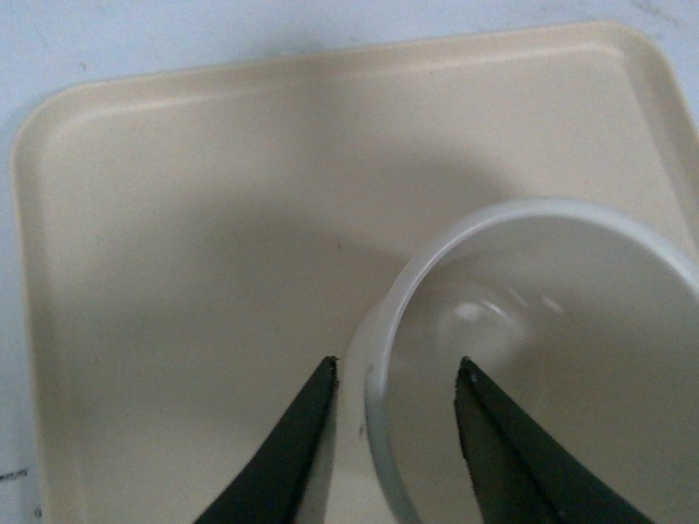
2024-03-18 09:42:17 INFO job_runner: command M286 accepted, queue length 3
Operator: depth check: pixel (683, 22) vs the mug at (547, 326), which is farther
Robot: pixel (683, 22)
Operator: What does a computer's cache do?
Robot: It keeps frequently used data close at hand so it can be accessed faster.
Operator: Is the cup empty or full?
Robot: The cup looks empty.
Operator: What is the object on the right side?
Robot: A white cup
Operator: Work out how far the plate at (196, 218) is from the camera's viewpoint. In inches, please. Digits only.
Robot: 7.0
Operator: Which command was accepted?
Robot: M286
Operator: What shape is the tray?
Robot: Rectangular with rounded corners
